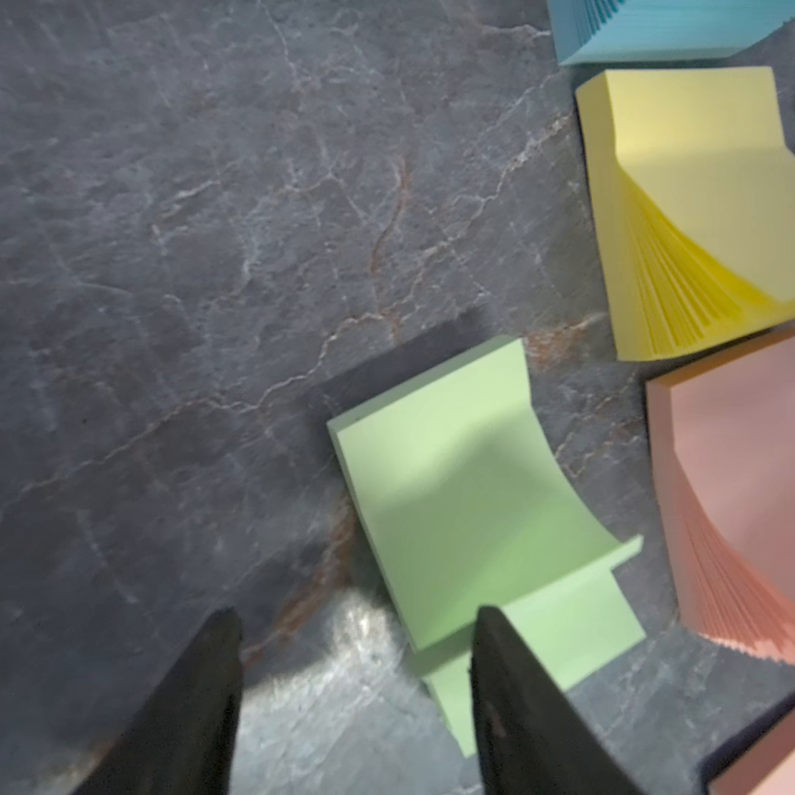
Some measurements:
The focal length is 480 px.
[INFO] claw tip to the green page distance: 3.3 cm.
